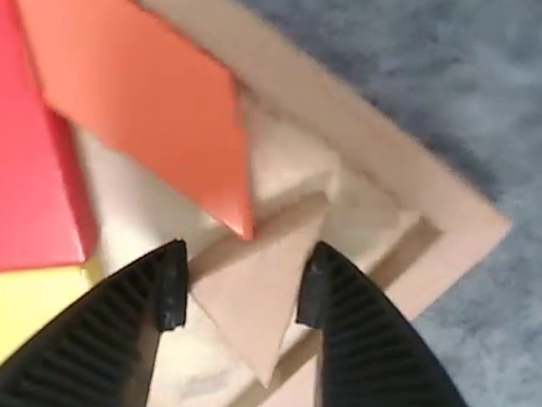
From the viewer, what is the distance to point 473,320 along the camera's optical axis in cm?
13.5

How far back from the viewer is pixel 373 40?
10.4cm

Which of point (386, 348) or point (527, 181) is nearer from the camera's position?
point (386, 348)

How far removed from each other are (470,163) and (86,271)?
8.5 centimetres

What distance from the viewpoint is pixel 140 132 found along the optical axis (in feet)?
0.35

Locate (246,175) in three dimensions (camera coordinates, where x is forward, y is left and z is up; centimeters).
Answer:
(11.2, 0.5, 0.6)

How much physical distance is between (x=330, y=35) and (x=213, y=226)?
4.8 centimetres

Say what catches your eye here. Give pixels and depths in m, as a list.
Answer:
- tan triangle (258,288): 0.120 m
- orange parallelogram (134,83): 0.103 m

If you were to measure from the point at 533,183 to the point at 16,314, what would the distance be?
11.6cm

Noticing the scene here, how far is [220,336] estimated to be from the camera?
0.14m

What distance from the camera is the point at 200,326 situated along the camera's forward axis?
0.450 feet

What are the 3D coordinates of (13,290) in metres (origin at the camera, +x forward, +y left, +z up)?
(0.125, 0.058, -0.020)

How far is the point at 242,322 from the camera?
124mm

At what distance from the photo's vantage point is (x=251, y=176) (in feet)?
0.39

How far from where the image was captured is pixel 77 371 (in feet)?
0.28

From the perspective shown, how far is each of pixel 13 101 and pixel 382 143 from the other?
0.07m
